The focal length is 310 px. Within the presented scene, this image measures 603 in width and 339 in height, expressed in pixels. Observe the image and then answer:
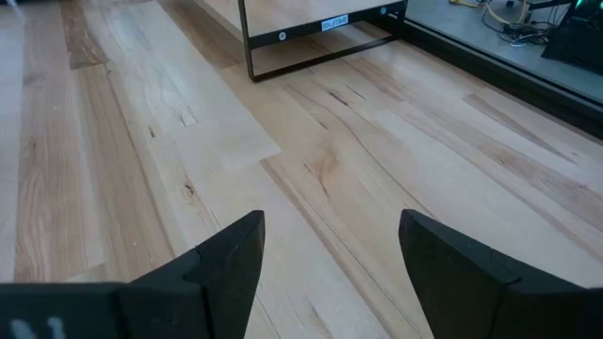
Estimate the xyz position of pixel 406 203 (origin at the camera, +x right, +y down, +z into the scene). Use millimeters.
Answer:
(68, 22, 203)

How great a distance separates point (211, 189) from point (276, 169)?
0.048 meters

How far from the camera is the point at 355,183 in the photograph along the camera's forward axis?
21.6 cm

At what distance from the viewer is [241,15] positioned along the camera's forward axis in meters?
0.264

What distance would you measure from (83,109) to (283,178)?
0.680ft

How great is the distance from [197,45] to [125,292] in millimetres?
389

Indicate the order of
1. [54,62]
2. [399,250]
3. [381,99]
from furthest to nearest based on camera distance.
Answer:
[54,62]
[381,99]
[399,250]

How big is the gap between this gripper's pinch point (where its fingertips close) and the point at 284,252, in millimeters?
78

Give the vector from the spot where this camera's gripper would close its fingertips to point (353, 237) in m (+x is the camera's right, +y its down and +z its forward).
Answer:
(0.020, 0.022, 0.076)

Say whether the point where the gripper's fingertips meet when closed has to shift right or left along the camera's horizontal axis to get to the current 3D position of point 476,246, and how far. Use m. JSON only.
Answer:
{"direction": "right", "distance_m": 0.032}

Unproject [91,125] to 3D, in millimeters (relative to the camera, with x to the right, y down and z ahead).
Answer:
(-183, -39, 263)

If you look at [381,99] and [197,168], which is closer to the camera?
[197,168]

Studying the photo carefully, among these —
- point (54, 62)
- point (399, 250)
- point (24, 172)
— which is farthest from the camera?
point (54, 62)

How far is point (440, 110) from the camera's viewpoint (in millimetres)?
277

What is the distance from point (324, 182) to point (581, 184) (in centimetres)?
18.2

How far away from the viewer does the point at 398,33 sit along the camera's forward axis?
1.238ft

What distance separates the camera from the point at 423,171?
22.3cm

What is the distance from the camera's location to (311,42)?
36.9 centimetres

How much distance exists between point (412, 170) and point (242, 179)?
0.123 m

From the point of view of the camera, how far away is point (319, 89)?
30.0 centimetres

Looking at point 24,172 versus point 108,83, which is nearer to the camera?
point 24,172

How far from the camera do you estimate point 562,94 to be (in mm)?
264

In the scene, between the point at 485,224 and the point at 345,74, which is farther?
the point at 345,74

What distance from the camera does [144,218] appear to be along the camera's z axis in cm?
19.5

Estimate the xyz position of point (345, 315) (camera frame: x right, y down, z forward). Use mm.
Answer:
(21, 73, 153)

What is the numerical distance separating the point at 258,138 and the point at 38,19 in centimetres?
43.3

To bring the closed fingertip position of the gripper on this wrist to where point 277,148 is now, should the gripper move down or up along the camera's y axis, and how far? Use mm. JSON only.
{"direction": "up", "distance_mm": 36}
